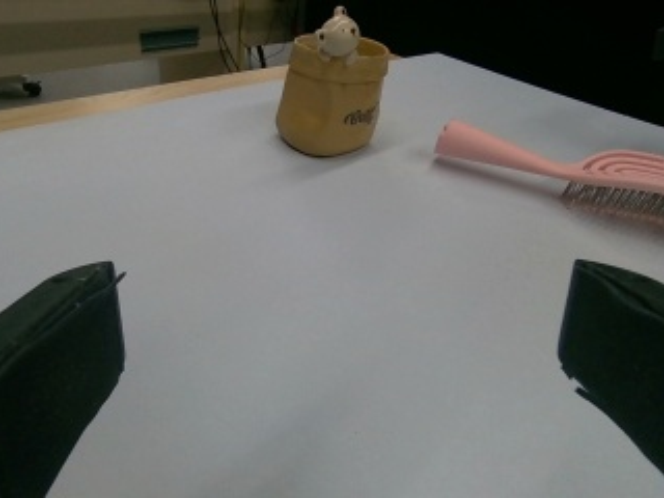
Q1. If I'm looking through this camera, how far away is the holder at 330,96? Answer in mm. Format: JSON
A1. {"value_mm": 332}

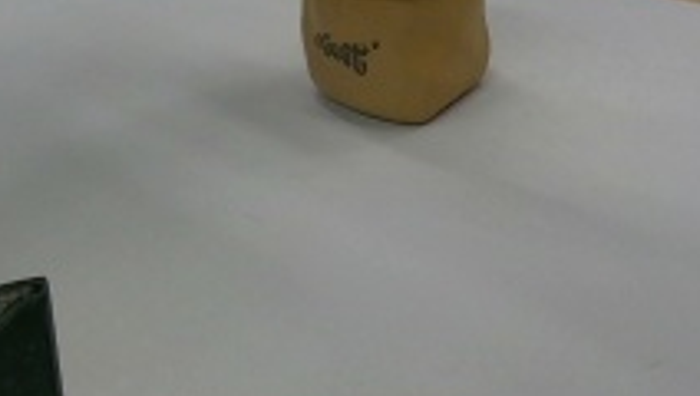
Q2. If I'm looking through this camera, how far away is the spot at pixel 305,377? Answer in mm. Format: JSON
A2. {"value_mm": 212}

